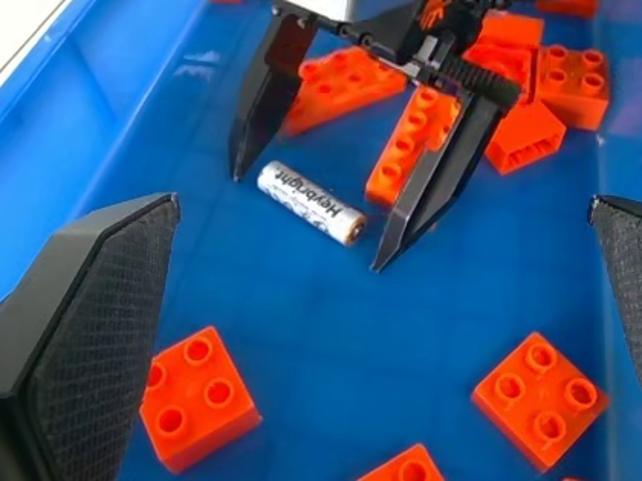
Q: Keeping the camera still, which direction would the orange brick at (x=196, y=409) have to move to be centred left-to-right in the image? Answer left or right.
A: Right
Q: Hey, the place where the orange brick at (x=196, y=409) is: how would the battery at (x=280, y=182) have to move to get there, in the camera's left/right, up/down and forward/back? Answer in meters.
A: Left 0.020m, down 0.065m, back 0.058m
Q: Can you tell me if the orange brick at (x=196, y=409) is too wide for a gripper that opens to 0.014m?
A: Yes
